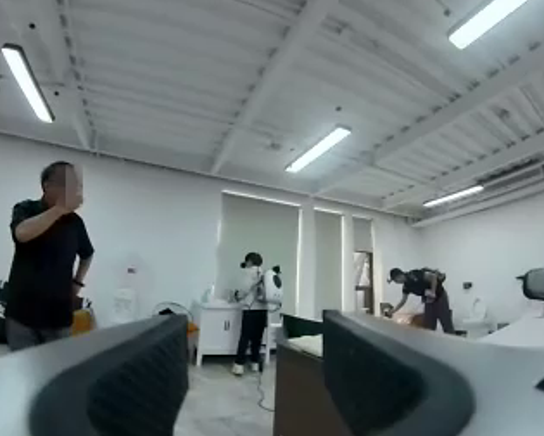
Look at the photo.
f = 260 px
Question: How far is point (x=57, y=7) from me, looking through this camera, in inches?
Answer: Its depth is about 46.7 inches.

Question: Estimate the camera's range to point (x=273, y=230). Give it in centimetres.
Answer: 426.2 centimetres or so.

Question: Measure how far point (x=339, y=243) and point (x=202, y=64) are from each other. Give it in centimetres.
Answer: Roughly 387.5 centimetres.

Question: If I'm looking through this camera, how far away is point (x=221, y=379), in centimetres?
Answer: 247.8 centimetres, roughly.

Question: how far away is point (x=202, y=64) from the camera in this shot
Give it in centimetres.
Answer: 194.8 centimetres, roughly.

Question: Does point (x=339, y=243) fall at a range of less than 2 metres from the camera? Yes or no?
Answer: no

